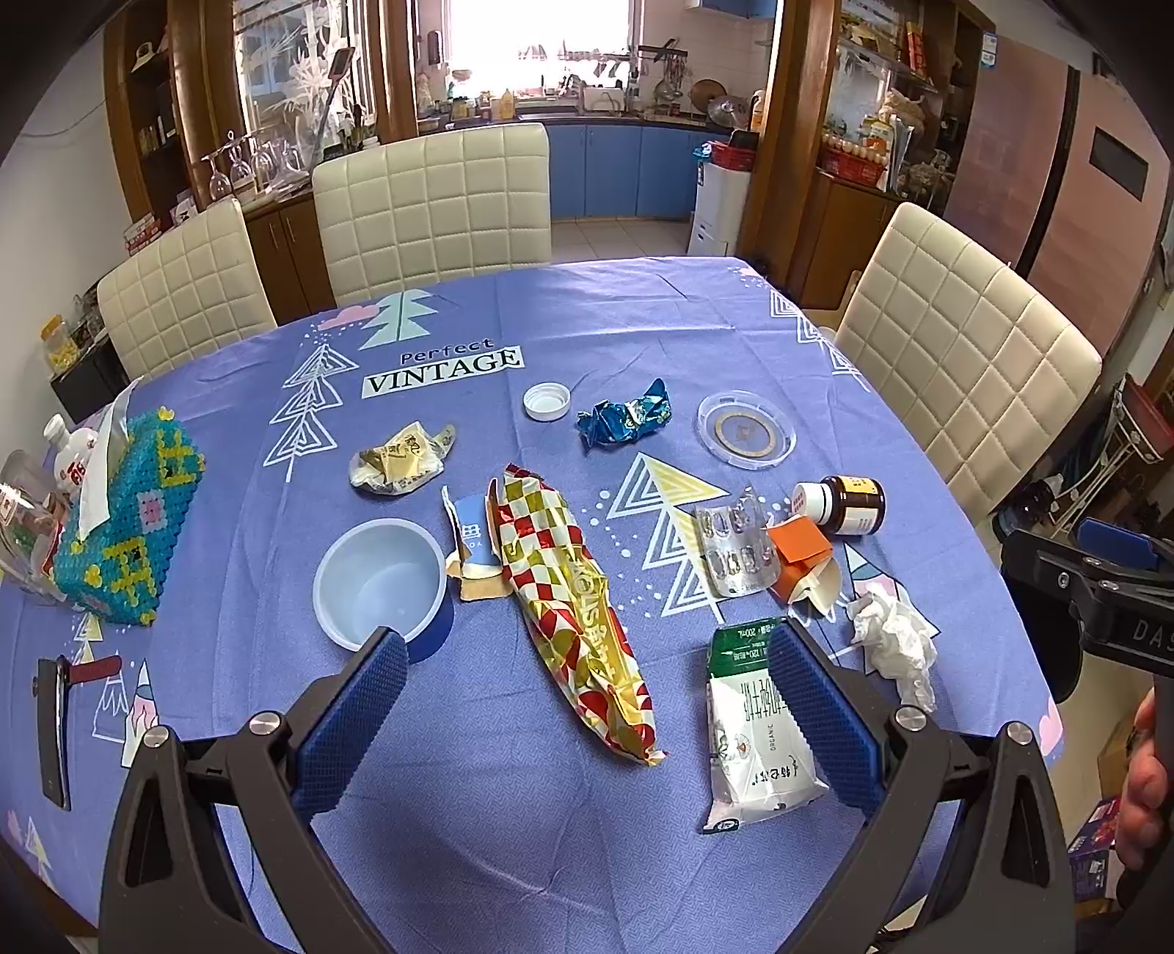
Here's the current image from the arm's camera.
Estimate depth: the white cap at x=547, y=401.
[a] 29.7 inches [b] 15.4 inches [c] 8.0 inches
b
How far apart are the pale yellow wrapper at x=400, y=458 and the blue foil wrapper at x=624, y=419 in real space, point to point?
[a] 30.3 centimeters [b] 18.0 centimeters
b
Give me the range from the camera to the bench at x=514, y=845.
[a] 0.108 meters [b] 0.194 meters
b
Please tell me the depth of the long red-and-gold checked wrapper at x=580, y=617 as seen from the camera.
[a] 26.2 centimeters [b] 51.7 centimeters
a
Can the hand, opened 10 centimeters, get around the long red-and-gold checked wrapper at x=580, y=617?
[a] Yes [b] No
a
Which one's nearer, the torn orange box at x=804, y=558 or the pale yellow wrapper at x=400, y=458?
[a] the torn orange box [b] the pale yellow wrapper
a
